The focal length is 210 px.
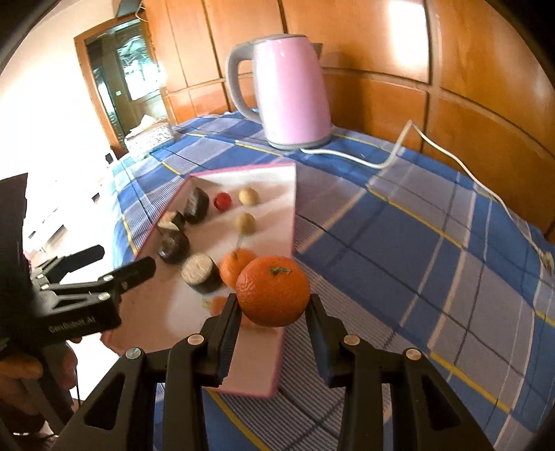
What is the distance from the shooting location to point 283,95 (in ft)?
1.059

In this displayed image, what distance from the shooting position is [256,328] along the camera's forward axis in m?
0.177

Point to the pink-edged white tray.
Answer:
[290,206]

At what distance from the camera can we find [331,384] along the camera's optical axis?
6.2cm

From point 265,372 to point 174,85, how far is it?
1.464 meters

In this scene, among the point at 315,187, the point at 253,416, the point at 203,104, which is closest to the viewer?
the point at 253,416

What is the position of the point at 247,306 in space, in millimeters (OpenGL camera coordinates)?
(-13, -31, -99)

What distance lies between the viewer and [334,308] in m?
0.184

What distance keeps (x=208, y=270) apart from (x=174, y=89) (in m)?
1.387

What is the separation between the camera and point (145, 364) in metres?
0.062

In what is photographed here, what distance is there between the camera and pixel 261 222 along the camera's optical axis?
10.52 inches

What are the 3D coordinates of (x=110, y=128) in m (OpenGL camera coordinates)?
(-1.926, 1.346, -1.701)

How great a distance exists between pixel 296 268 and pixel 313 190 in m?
0.217

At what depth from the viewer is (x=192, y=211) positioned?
10.64 inches

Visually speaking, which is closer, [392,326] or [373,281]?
[392,326]

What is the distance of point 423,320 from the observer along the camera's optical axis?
0.160 meters

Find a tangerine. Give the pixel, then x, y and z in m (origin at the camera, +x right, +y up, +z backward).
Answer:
[273,291], at (0.000, -0.023, -0.098)

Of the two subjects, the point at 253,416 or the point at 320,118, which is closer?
the point at 253,416

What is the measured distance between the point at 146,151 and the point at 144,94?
4017 mm
